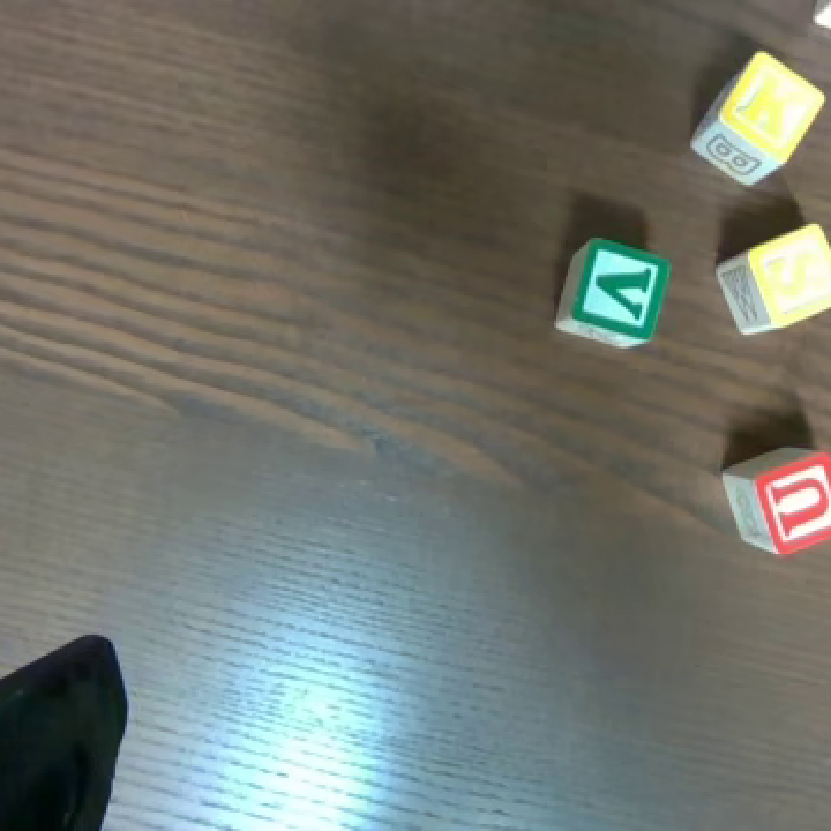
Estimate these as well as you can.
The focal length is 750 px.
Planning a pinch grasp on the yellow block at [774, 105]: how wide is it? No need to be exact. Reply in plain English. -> The real-world width of the yellow block at [774, 105] is close to 30mm.
